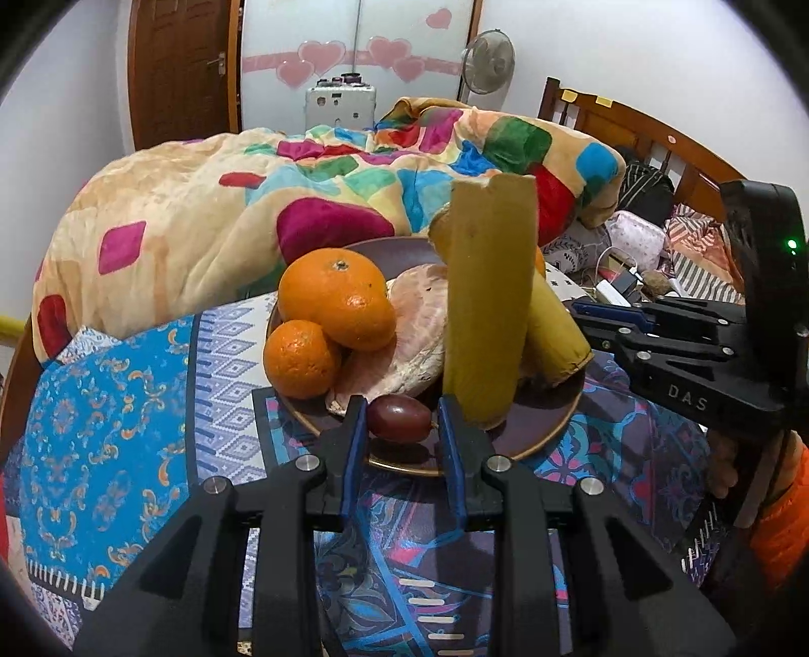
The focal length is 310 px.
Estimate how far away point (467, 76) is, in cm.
121.5
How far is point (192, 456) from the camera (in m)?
0.13
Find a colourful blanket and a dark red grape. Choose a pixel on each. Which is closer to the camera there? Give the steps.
Colourful blanket: at (304, 197), depth ≈ 34.8 cm
Dark red grape: at (398, 417), depth ≈ 11.2 cm
Comparison: 11.2 < 34.8
Closer: dark red grape
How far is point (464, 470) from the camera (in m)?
0.08
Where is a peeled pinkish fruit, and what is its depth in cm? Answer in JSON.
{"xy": [412, 334], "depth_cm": 14.4}
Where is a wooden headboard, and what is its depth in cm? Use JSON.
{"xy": [632, 132], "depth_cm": 84.0}
